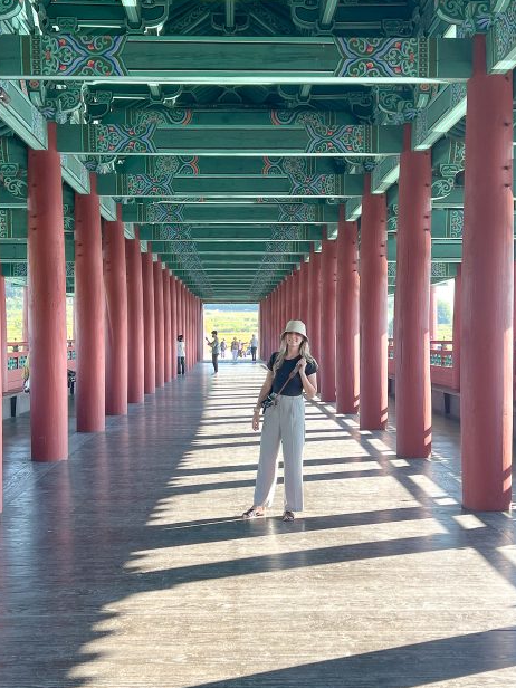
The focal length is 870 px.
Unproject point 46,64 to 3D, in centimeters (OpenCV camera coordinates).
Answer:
(-182, -241, 758)

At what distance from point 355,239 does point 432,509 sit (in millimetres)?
9677

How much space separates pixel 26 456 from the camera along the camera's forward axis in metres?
11.3

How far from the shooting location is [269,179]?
586 inches

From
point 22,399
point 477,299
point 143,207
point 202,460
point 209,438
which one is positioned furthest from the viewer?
point 22,399

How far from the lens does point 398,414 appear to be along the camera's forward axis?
10.9 m

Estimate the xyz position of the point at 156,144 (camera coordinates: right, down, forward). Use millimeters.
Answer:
(-1252, -2460, 10847)

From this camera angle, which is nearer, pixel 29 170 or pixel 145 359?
pixel 29 170

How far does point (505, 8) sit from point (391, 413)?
11761 mm

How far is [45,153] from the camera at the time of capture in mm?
10598

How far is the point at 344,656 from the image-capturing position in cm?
394

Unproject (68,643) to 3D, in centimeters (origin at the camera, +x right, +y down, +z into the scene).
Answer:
(-91, 145, 413)

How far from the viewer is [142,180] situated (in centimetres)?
1365

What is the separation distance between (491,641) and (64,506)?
453cm

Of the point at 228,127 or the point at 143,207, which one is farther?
the point at 143,207

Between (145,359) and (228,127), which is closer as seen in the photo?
(228,127)

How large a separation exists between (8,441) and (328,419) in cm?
570

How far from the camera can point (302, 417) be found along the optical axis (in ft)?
22.8

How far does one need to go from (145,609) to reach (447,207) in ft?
42.2

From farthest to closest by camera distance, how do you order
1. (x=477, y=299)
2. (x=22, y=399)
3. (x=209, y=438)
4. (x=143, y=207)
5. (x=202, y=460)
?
1. (x=22, y=399)
2. (x=143, y=207)
3. (x=209, y=438)
4. (x=202, y=460)
5. (x=477, y=299)

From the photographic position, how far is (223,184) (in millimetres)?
14723

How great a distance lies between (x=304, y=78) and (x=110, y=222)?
9.35 metres

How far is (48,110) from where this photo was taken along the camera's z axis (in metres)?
10.1
